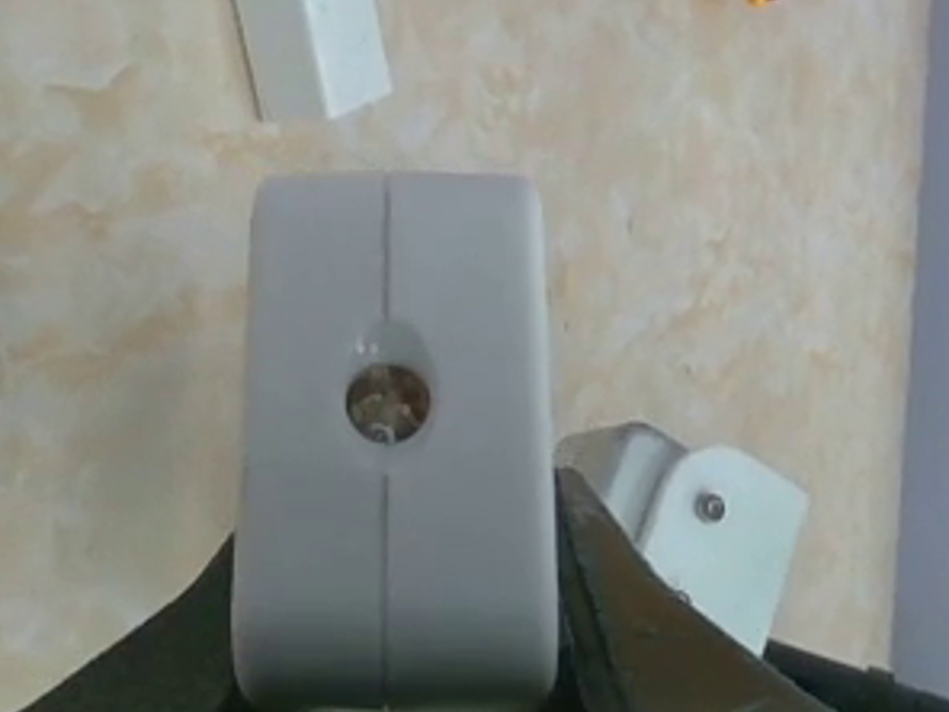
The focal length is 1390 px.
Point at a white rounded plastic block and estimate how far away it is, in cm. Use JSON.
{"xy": [395, 594], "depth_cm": 9.0}
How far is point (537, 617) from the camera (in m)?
0.090
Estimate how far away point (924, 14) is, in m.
0.831
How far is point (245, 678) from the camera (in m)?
0.089
